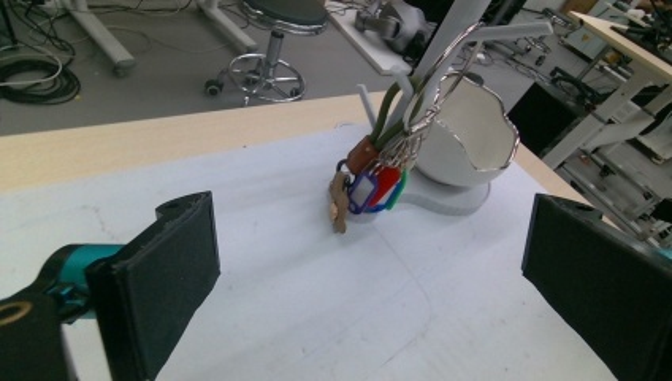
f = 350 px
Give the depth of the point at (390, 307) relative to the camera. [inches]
11.6
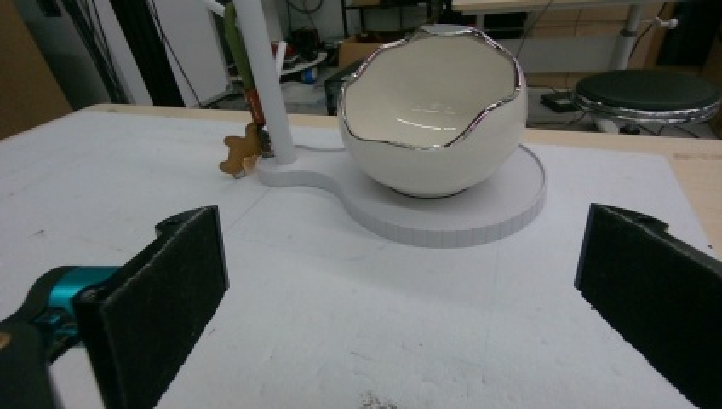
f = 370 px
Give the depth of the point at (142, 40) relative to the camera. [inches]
44.6
